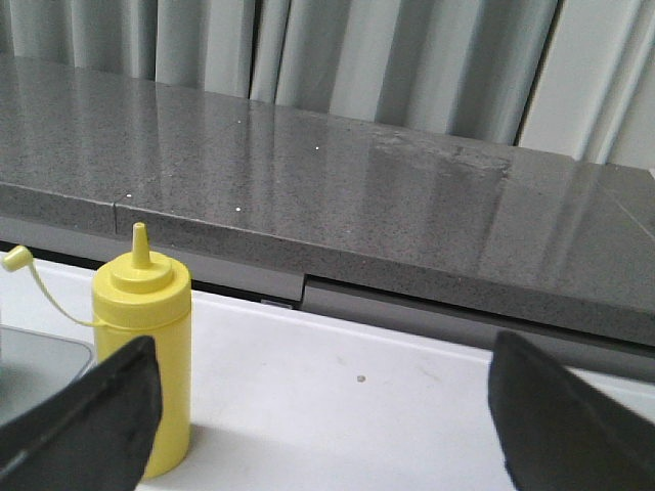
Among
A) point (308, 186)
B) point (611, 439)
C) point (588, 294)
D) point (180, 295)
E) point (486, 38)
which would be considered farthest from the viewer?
point (486, 38)

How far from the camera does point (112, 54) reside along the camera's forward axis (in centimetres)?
115.9

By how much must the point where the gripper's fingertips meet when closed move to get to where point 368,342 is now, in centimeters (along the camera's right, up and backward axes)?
(4.7, -8.9, -44.7)

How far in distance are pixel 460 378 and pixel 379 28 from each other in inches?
29.99

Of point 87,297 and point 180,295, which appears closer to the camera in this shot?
point 180,295

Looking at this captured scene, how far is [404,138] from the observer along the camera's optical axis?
3.290ft

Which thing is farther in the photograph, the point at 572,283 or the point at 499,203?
the point at 499,203

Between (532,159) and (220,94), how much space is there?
26.20 inches

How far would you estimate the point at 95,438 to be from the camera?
85 mm

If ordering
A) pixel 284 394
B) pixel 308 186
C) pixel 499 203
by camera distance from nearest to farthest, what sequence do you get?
pixel 284 394 < pixel 308 186 < pixel 499 203

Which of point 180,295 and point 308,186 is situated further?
point 308,186

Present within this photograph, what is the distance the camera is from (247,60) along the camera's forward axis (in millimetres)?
1092

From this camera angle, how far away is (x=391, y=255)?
0.553 metres

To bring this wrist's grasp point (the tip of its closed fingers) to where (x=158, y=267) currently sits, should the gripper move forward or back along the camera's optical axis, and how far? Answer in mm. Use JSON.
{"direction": "forward", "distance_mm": 209}

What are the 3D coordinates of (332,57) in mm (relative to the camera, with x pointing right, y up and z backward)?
(17, 381, -1098)

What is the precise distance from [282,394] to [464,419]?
17.2 cm

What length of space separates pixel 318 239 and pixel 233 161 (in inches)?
9.94

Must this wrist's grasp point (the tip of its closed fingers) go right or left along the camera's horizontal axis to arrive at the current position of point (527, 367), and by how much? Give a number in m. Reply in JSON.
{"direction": "right", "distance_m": 0.036}

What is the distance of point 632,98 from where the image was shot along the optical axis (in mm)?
995

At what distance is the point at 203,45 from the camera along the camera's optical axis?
110.8cm

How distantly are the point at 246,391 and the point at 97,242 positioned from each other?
10.87 inches

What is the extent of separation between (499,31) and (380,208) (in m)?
0.583

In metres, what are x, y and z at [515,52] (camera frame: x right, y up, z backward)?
(0.380, 0.360, -1.011)

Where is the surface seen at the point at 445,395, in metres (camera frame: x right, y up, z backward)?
(0.121, -0.161, -0.505)

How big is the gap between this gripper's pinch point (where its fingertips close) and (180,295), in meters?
0.225

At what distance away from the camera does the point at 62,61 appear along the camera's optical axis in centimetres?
117.1

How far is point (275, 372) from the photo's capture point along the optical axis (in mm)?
500
